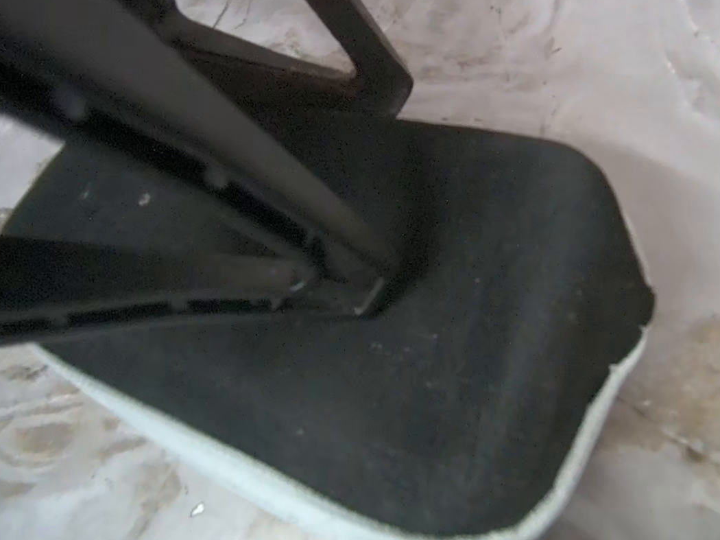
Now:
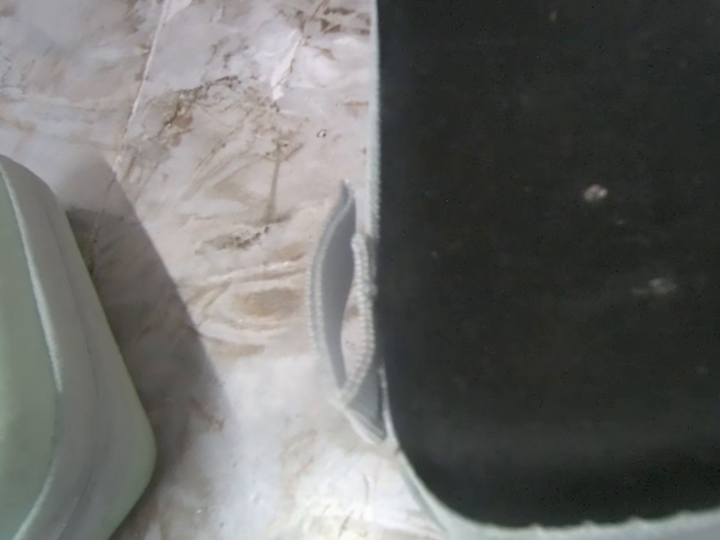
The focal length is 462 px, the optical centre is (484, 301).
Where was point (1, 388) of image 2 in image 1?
out of view
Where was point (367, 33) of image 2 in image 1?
hidden
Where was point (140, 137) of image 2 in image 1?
out of view
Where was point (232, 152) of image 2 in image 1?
hidden
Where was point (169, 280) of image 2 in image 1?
out of view
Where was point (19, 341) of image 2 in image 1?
out of view
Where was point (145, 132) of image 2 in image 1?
out of view
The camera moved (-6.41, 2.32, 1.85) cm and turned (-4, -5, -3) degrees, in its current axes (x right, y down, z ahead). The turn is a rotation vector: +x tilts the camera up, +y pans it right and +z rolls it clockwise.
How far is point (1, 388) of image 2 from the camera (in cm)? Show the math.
Same point in image 1: out of view, so can't triangulate
Depth ≈ 11.5 cm
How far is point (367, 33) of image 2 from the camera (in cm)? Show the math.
Same point in image 1: hidden, so can't triangulate
Depth ≈ 17.8 cm
